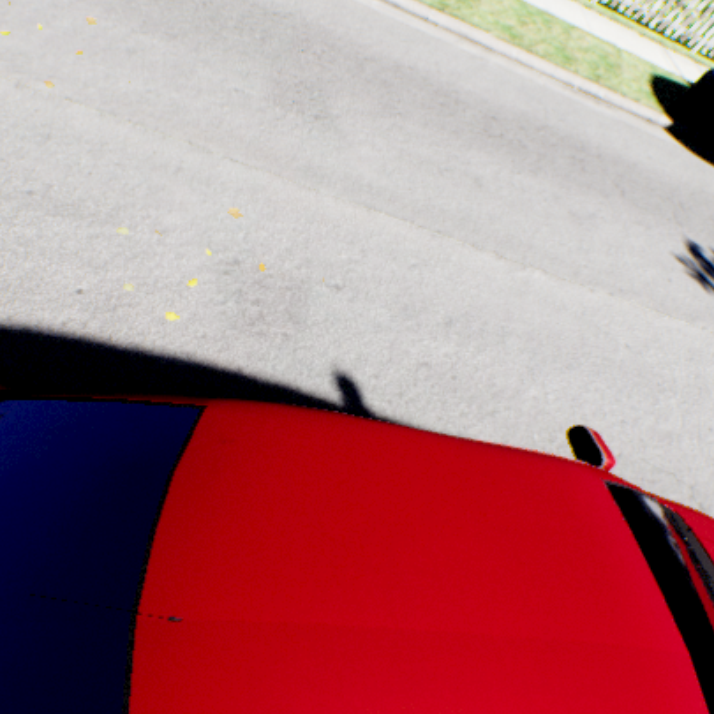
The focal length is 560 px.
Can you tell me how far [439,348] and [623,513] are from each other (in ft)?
7.89

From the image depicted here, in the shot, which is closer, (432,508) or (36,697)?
(36,697)

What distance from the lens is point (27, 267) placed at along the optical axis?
133 inches

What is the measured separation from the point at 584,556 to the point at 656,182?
7.58m

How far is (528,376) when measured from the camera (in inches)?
189

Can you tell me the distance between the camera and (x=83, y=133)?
4.16 m

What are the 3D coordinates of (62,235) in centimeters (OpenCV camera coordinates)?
(-198, -82, 360)

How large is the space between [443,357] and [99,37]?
415cm

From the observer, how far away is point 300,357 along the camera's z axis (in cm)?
391

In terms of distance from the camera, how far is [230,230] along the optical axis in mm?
4269

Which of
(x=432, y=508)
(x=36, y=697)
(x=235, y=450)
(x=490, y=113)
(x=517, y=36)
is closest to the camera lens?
(x=36, y=697)

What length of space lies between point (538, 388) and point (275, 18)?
197 inches

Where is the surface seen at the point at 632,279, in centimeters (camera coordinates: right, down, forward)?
(289, -83, 635)

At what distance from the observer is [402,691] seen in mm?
1372

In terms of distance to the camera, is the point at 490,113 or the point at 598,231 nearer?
the point at 598,231

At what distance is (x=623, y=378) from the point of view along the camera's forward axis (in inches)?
210

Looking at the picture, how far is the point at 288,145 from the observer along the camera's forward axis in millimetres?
5142

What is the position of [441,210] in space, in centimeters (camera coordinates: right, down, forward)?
(79, -142, 559)

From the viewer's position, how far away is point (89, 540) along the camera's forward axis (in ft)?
4.55

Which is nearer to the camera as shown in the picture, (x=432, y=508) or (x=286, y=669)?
(x=286, y=669)

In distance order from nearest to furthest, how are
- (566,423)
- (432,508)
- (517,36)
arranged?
(432,508)
(566,423)
(517,36)

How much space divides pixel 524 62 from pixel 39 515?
9.03 m

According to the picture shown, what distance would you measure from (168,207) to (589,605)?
3680 mm
